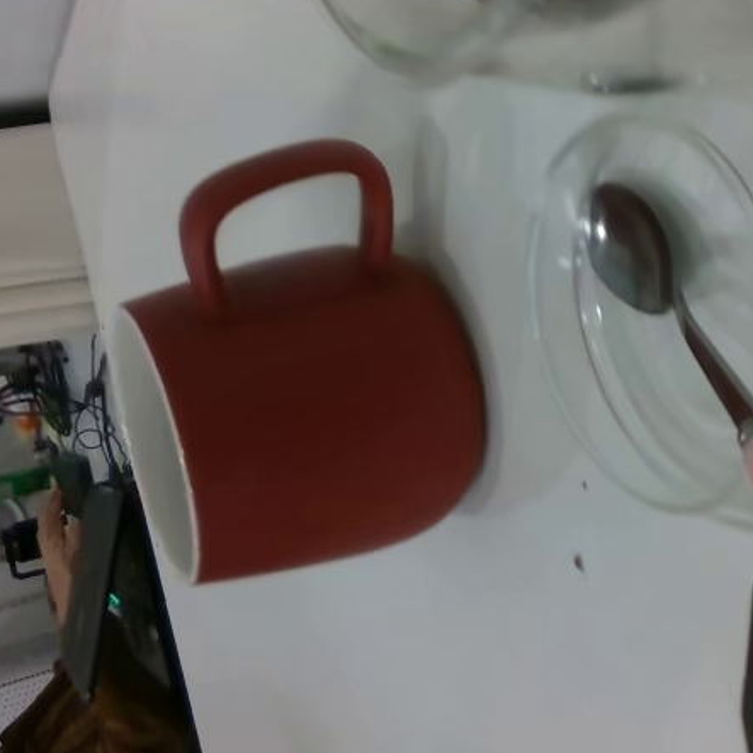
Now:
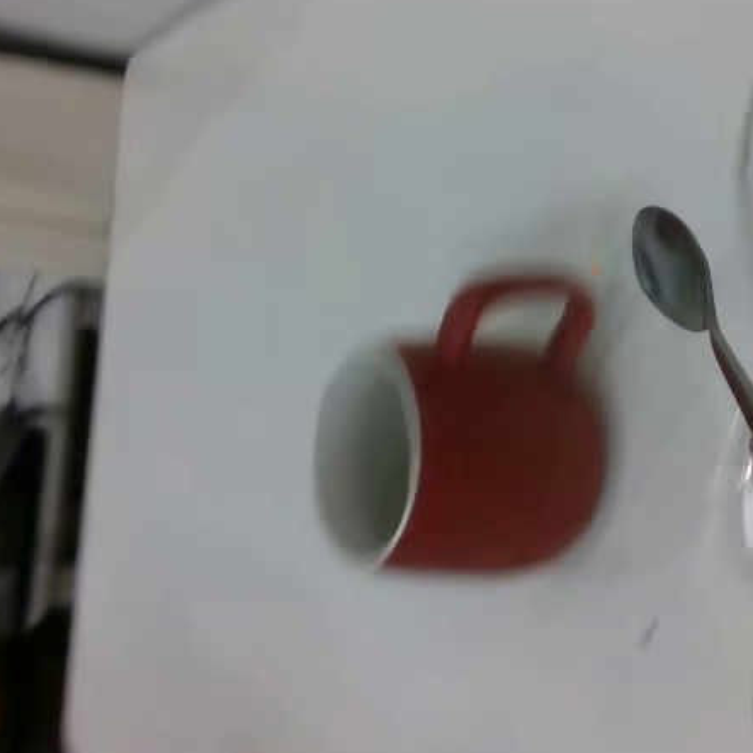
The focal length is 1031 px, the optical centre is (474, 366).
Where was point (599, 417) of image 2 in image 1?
[455, 303]
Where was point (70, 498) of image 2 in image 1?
hidden
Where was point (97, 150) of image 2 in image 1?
[46, 195]
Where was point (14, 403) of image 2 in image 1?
[115, 467]
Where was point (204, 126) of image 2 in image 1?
[104, 130]
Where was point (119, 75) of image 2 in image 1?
[45, 112]
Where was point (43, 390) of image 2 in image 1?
[126, 449]
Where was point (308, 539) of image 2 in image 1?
hidden
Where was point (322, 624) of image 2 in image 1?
[326, 628]
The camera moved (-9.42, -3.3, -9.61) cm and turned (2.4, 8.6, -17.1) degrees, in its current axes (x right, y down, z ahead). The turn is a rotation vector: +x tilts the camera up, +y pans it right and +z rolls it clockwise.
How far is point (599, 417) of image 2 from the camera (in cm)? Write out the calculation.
In image 1: (455, 303)
Lens distortion: small
Corrected for the turn = (455, 303) rotated by (-2.4, -8.6, 17.1) degrees = (314, 319)
Disparity in x = 314 − 599 = -285 px
Pixels from centre = 314 − 474 = -160 px
Depth = (focal length × move right − pixels from centre × move ahead) / disparity = (1031 × (-9.42) − (-160) × (-9.61)) / (-285) = (-9712.02 − 1537.6) / (-285) = -11249.62 / (-285) = 39.5 cm
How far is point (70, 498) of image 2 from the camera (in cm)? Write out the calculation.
In image 1: hidden, so can't triangulate
Depth by eye ≈ 130.5 cm
